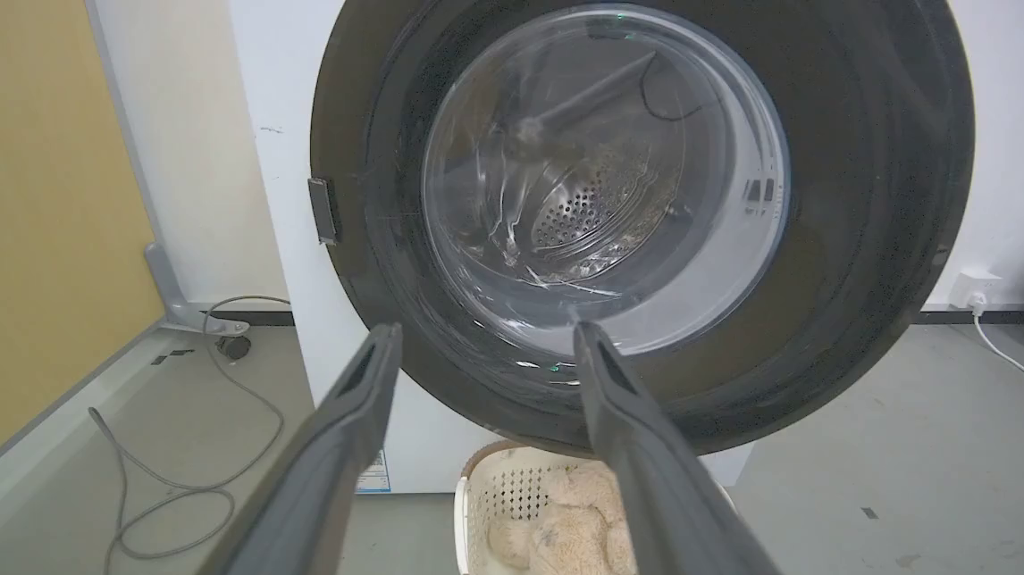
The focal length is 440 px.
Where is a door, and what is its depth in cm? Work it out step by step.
Pixel: (866, 224)
Edge pixels: (317, 227), (959, 227)
Size in pixels = 959 - 317 = 642 px
Actual size ≈ 48.1 cm
Depth = focal length * actual size / size in pixels = 440 * 48.1 / 642 = 33.0 cm
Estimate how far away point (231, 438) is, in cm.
77.8
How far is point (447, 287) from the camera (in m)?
0.47
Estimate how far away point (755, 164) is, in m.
0.42
